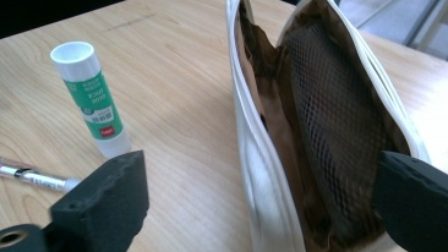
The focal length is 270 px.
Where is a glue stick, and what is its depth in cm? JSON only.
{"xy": [74, 56], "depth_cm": 16.6}
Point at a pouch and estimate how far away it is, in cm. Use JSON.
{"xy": [322, 116], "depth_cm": 17.0}
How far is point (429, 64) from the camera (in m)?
0.362
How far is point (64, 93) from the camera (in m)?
0.284
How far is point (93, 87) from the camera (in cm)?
17.8
